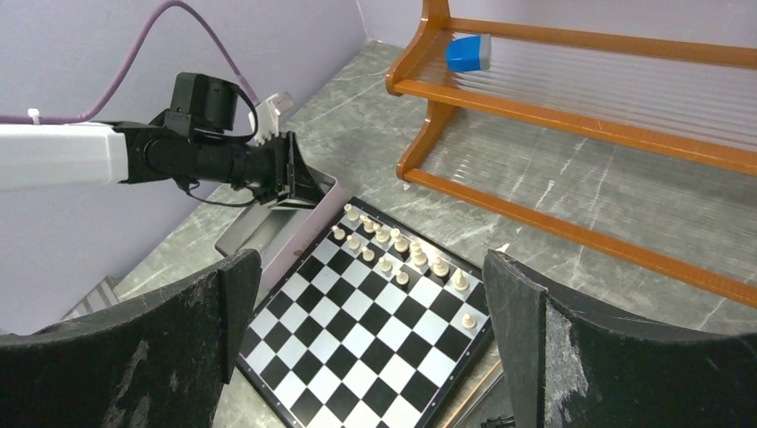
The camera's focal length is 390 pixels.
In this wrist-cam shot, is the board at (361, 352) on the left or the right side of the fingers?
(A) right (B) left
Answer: B
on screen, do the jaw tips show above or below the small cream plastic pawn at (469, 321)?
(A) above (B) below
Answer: A
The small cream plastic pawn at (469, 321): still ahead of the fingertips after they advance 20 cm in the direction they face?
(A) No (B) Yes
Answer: A
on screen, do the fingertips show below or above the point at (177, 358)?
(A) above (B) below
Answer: A
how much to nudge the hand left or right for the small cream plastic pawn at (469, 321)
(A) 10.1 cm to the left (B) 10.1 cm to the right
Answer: B
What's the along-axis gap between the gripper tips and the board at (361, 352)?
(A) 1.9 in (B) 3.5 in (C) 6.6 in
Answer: B
